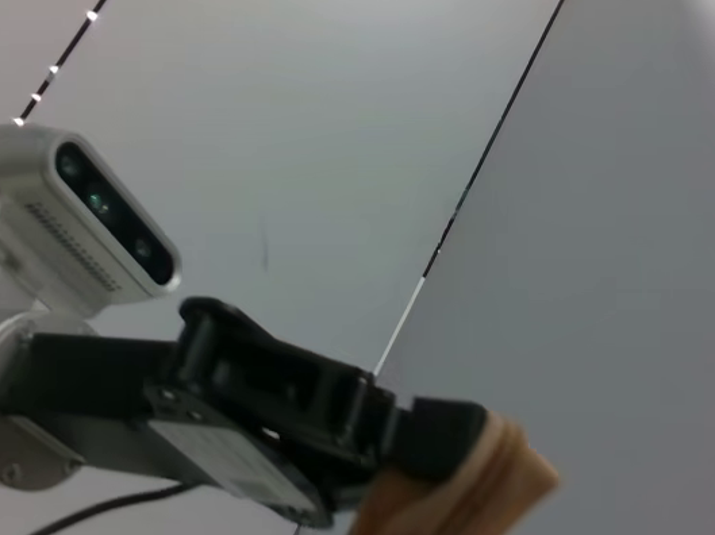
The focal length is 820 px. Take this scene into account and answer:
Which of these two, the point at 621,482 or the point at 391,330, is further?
the point at 391,330

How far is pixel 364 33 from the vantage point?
0.768 m

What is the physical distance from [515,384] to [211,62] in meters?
0.375

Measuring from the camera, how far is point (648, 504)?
56.4 centimetres

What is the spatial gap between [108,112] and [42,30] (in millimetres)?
81

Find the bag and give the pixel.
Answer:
(496, 478)

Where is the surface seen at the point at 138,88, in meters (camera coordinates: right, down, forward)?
(-0.182, -0.149, 0.682)

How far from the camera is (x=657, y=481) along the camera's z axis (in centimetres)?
56.8

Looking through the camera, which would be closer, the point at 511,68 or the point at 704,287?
the point at 704,287

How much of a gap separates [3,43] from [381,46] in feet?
1.079

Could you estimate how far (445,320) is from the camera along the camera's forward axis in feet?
2.473

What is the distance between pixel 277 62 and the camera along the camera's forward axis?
73.0 cm

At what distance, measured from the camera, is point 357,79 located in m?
0.764

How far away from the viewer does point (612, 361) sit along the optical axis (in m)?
0.632

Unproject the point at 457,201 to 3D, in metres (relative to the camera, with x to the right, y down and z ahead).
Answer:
(0.099, -0.065, 0.808)

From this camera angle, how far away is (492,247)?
2.504 ft

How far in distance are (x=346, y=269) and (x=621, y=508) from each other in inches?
12.33

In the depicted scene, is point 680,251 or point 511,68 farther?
point 511,68
